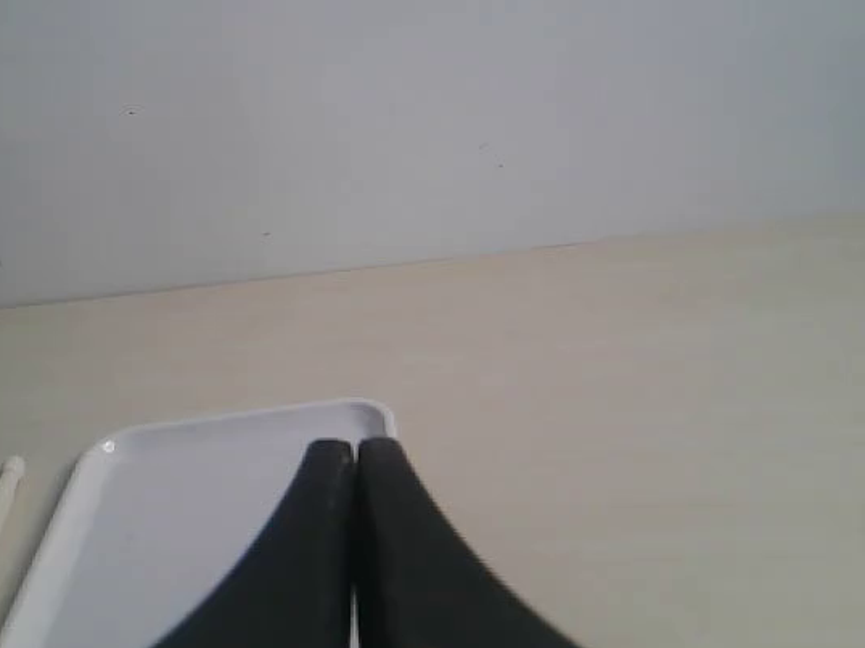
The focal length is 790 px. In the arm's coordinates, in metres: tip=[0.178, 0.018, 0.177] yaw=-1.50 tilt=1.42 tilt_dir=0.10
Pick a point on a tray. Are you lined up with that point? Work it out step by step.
Tray: pixel (158, 542)
Going straight down, the gripper lands: below the picture
Gap right in the picture ≈ -0.132 m
Gap up in the picture ≈ 0.208 m
Picture right, in the arm's axes = (cos(yaw), sin(yaw)) = (cos(-1.50), sin(-1.50)) = (0.071, -0.997)
Picture up, in the arm's axes = (-sin(yaw), cos(yaw)) = (0.997, 0.071)
Move = gap right × picture right + gap up × picture up = -0.132 × (0.071, -0.997) + 0.208 × (0.997, 0.071) = (0.198, 0.146) m
New position = tip + move = (0.178, 0.018) + (0.198, 0.146) = (0.376, 0.164) m
Length of the move = √(0.198² + 0.146²) = 0.246 m
Lined up (within 0.02 m)? 0.246 ≥ 0.02, so no
